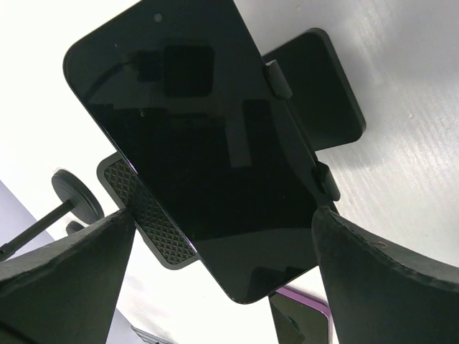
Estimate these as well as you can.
Question: For a grab at the centre of this view, which way would the grab be too far relative to the round-based black stand at (80, 203), right or left?
Answer: Right.

Question: With x increasing rightward, is the step dx from the round-based black stand at (80, 203) to the image centre positive?
Answer: Yes.

